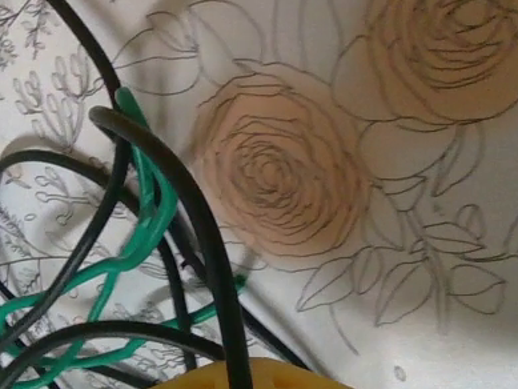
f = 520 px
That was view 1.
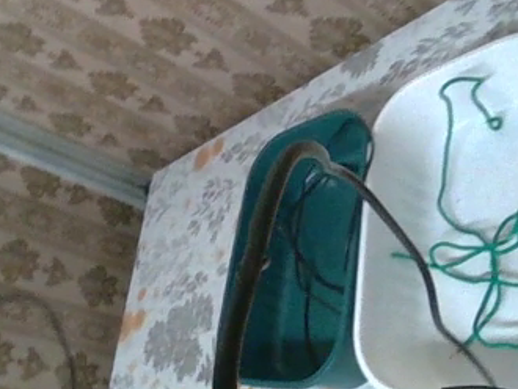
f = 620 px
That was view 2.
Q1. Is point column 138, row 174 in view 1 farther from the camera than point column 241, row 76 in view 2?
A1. no

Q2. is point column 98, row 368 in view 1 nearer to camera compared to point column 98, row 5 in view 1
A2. no

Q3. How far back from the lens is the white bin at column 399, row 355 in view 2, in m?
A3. 0.449

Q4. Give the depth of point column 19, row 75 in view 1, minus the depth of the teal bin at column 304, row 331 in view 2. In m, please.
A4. -0.446

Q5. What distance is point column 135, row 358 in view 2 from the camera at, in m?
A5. 0.823

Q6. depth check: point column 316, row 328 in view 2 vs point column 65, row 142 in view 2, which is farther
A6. point column 65, row 142 in view 2

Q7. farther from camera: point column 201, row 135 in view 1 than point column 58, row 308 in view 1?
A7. no

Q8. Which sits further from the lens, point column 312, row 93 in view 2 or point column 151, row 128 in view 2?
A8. point column 151, row 128 in view 2

